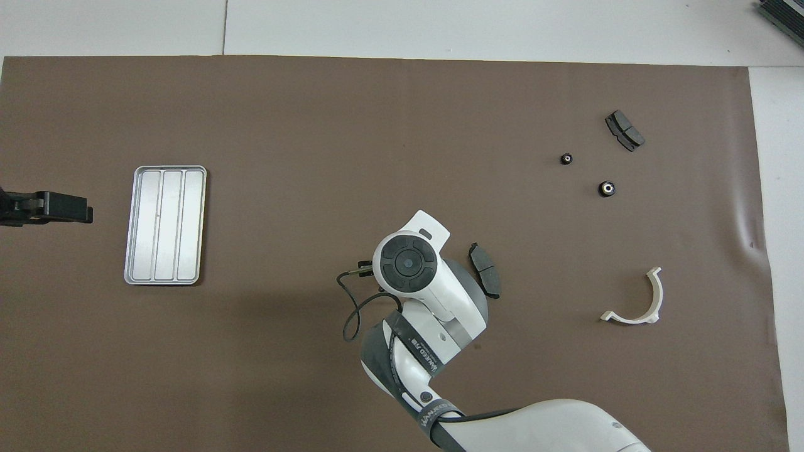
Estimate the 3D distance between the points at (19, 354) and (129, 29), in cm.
70.0
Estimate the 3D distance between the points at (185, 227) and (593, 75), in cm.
91.2
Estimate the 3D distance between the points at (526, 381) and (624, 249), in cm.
33.5
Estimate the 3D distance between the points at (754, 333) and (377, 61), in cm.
94.6
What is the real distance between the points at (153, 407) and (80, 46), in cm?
78.1
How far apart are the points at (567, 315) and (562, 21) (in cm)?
64.1
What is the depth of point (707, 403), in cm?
84.0
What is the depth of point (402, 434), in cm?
82.5
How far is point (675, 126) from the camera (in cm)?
91.5
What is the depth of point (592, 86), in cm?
92.7
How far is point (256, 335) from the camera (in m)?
0.849
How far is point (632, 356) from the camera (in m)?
0.851
